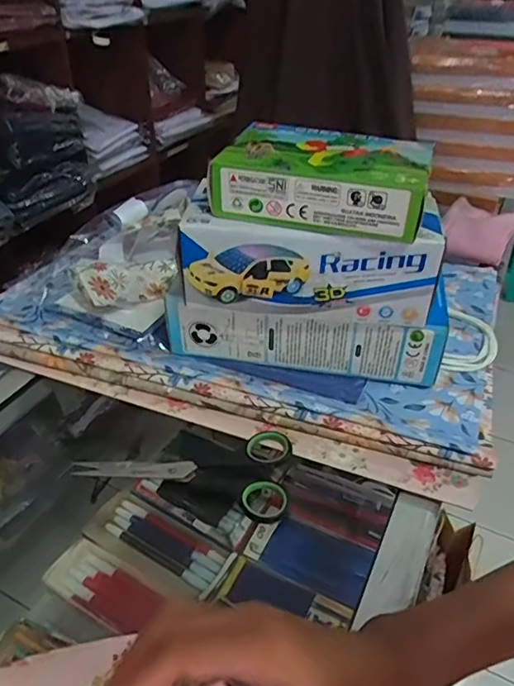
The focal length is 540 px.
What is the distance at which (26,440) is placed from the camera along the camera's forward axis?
52.89 inches

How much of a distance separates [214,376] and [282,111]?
1.130ft

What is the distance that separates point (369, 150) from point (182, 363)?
9.13 inches

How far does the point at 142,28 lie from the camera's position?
1182 millimetres

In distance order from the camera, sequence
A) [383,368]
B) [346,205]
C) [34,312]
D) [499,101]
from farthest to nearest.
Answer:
[499,101], [34,312], [383,368], [346,205]

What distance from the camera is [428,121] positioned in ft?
2.68

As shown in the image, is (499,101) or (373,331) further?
(499,101)

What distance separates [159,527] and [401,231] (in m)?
0.43

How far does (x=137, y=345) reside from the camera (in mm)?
501

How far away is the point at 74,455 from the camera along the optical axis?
4.594ft

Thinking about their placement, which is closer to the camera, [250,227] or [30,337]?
[250,227]

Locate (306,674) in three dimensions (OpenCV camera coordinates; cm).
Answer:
(2.1, 13.8, 22.3)

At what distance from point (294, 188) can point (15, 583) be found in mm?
1453

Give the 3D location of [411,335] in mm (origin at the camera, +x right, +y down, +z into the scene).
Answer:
(124, -6, 429)

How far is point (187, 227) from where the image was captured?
394mm

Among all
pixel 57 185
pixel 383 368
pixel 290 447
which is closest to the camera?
pixel 290 447

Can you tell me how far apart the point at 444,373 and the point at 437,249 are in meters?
0.14

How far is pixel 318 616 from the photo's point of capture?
0.52 m

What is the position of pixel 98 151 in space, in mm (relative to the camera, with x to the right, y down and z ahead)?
(-356, -431, 1207)

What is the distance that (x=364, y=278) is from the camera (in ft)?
1.30

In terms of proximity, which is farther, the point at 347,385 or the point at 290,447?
the point at 347,385

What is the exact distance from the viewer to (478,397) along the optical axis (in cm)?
45.5

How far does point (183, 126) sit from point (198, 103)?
0.407 ft
